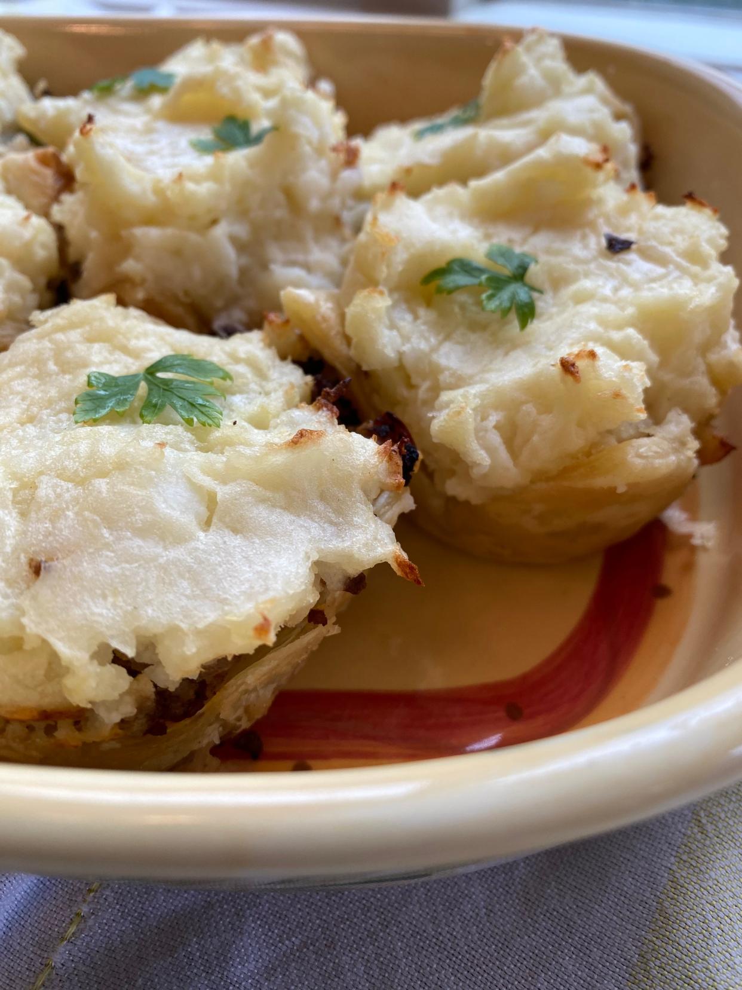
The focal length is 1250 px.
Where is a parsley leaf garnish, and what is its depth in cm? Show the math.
Position in the image: (155, 392)
Opposite edges: (76, 398), (230, 380)
Span in pixels = √((230 − 76)² + (398 − 380)²) = 155 px
Actual span ≈ 2.6 cm
Depth = focal length × actual span / span in pixels = 1250 × 2.6 / 155 = 21.0 cm
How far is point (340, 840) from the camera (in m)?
0.156
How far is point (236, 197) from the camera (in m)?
0.251
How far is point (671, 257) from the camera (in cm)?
23.1
